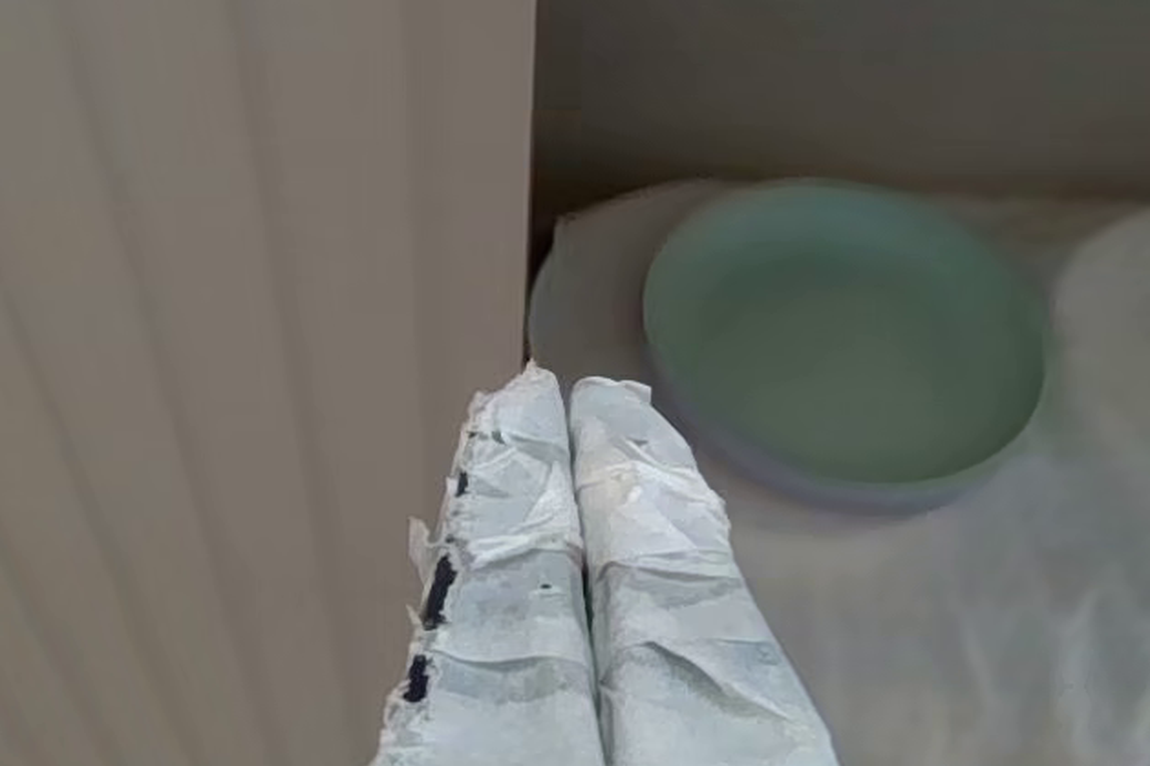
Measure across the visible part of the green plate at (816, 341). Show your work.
True size ≈ 19.6 cm
Edge pixels: (644, 327), (1045, 360)
Apparent size = sqrt((1045 - 644)^2 + (360 - 327)^2) = 402 px
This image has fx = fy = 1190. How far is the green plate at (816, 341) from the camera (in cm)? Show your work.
Depth = focal length * true size / apparent size = 1190 * 19.6 / 402 = 58.0 cm
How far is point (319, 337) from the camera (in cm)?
37.1
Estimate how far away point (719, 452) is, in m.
0.548
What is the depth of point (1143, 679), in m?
0.542
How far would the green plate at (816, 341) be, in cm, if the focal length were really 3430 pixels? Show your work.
Depth = focal length * true size / apparent size = 3430 * 19.6 / 402 = 167.2 cm
